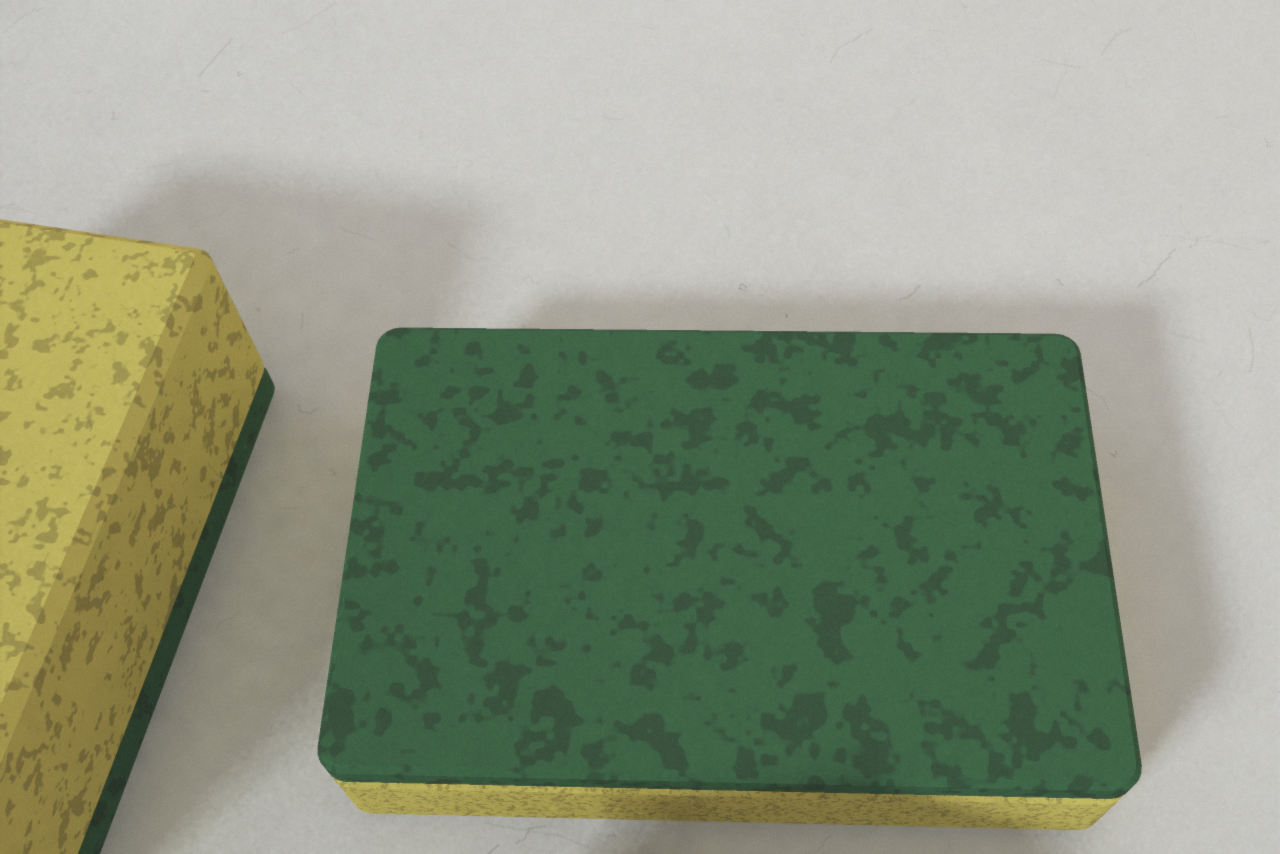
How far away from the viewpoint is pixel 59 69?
281 mm

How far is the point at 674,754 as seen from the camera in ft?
0.605

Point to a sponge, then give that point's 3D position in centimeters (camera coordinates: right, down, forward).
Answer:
(730, 582), at (1.3, 2.2, 19.6)

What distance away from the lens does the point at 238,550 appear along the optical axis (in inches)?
8.96

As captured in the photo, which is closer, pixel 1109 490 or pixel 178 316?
pixel 178 316

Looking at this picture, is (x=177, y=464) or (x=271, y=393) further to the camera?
(x=271, y=393)

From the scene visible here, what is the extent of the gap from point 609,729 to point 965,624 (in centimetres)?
5.1

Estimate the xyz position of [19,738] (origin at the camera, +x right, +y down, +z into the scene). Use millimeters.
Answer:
(-78, 39, 176)

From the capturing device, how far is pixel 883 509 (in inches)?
7.91

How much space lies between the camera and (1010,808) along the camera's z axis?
0.190 m

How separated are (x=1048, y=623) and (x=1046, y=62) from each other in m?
0.131

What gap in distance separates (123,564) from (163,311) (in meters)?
0.037

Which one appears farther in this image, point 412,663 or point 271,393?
point 271,393

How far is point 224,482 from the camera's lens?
228 mm

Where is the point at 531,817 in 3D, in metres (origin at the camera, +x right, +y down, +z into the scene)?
(-0.016, 0.057, 0.205)

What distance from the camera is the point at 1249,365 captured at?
0.239m

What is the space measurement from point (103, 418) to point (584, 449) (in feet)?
0.223

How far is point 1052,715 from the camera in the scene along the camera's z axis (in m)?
0.185
